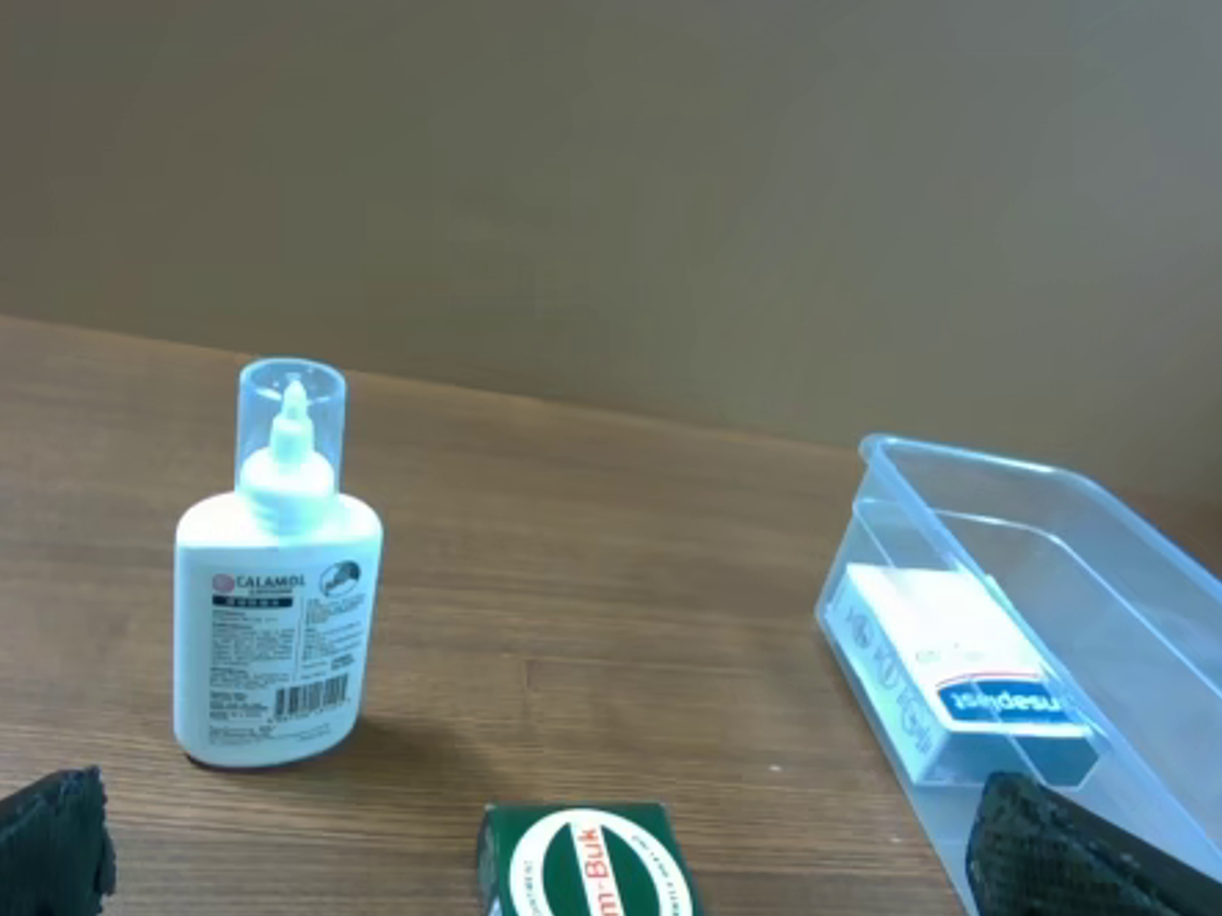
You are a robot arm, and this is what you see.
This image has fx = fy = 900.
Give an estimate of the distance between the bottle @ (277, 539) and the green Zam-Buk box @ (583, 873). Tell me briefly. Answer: ~0.14 meters
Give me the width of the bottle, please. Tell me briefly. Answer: Close to 0.06 meters.
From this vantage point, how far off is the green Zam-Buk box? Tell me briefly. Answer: I'd say 0.27 meters.
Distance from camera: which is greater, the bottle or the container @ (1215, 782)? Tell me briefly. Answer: That would be the container.
